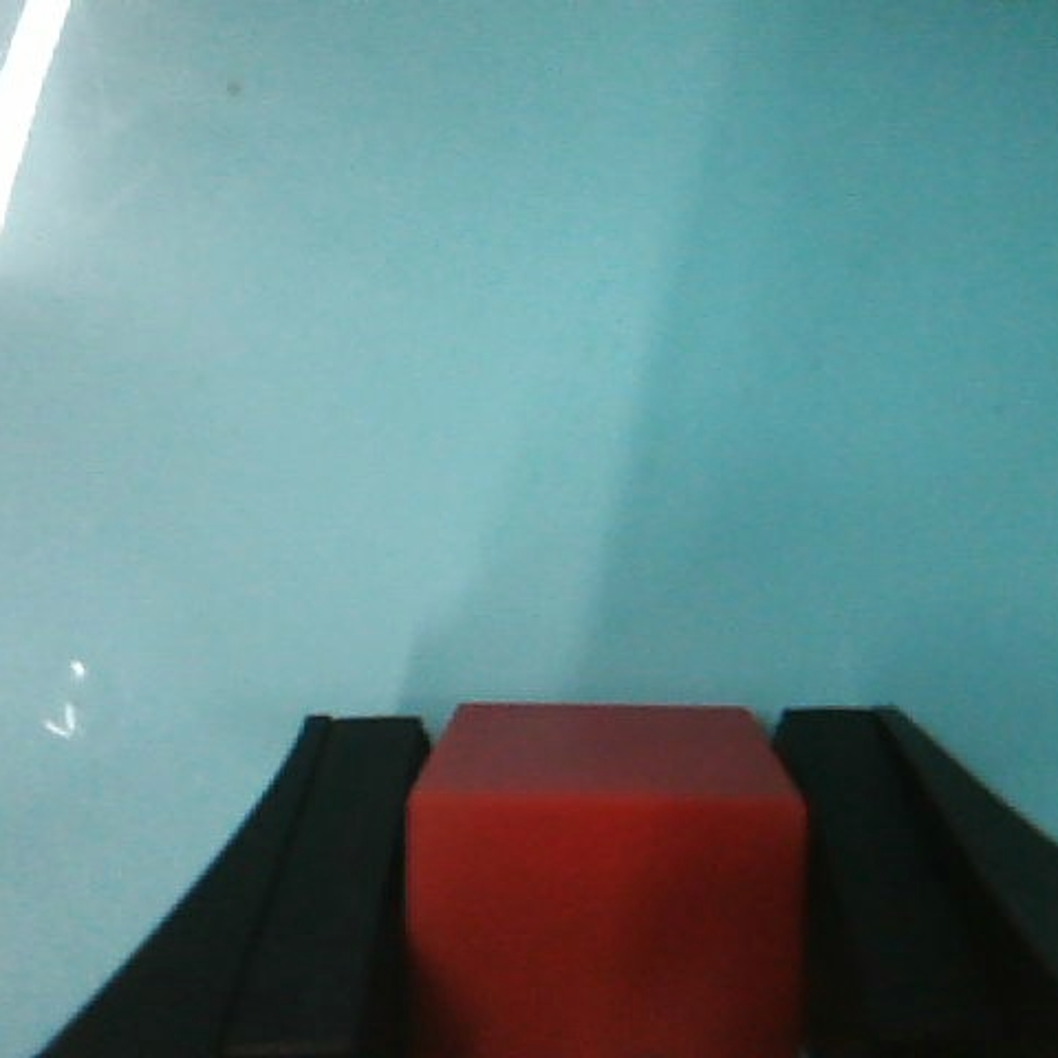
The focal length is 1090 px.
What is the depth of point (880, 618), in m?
0.141
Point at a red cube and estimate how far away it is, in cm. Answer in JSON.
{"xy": [607, 882], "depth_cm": 9.0}
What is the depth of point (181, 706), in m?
0.140
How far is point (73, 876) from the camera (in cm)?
14.0
